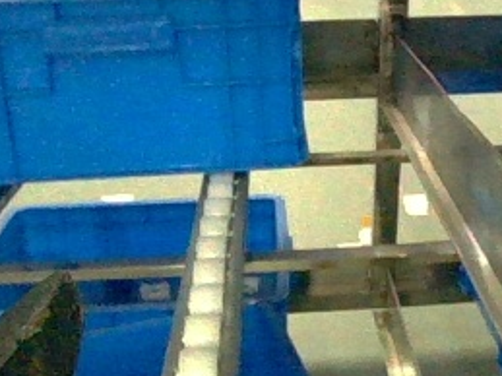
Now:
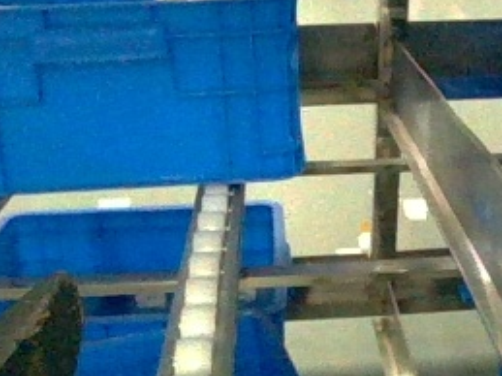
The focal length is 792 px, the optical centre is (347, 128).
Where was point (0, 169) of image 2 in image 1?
[12, 158]
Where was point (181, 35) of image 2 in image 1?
[187, 27]
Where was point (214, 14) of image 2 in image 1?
[219, 6]
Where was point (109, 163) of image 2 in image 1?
[117, 152]
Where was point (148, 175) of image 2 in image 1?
[155, 164]
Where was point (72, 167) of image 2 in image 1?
[81, 156]
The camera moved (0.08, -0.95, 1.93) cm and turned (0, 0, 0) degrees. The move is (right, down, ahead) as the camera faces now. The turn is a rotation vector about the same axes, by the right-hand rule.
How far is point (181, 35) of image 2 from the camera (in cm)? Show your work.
Match in image 1: (187, 27)
Lens distortion: small
Without the rotation = (187, 27) rotated by (0, 0, 0) degrees = (187, 27)
Disparity in y = 27 - 35 = -8 px, too small to triangulate
Estimated depth ≈ 62.5 cm
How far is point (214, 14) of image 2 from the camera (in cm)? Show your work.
Match in image 1: (219, 6)
Lens distortion: small
Without the rotation = (219, 6) rotated by (0, 0, 0) degrees = (219, 6)
Disparity in y = 6 - 14 = -8 px, too small to triangulate
Estimated depth ≈ 62.4 cm
